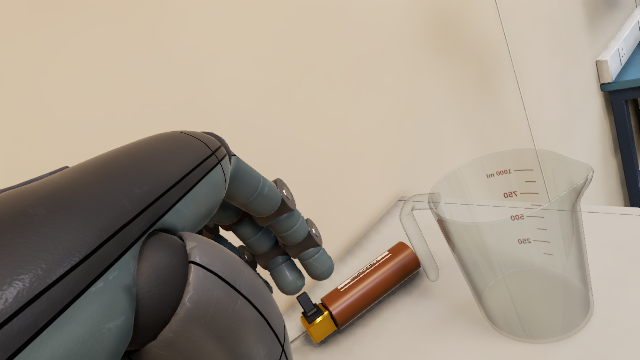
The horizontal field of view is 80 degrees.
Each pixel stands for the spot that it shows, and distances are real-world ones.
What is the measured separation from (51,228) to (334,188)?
21.46 inches

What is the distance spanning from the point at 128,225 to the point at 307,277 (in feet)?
1.692

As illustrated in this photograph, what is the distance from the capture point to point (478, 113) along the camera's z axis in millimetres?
869

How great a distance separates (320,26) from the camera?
1.929 feet

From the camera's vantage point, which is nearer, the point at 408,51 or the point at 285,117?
the point at 285,117

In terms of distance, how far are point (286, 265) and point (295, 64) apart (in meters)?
0.409

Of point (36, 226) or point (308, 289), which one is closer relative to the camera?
point (36, 226)

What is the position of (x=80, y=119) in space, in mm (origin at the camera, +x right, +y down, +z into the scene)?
(-249, -63, 395)

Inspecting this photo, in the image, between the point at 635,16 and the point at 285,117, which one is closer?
the point at 285,117

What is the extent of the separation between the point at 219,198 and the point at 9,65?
0.371 m

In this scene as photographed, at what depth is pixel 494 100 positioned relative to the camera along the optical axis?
0.913 metres

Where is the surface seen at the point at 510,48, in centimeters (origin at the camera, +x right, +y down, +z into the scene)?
(48.1, -33.2, 96.0)

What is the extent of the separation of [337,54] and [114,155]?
0.554 metres

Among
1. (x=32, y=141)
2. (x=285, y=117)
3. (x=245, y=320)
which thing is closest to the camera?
(x=245, y=320)

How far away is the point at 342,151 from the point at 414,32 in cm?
29.8

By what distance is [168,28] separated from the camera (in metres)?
0.449

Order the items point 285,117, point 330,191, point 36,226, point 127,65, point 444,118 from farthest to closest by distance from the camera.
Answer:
point 444,118 → point 330,191 → point 285,117 → point 127,65 → point 36,226

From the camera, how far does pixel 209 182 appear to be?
11.6 centimetres

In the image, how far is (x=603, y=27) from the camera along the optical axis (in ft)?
4.554

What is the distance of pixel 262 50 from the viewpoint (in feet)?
1.726

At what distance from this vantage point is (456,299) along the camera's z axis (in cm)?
43.2

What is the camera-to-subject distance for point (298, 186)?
1.852ft

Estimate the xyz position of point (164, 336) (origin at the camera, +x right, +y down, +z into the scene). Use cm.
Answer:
(-3.2, 3.3, 7.9)
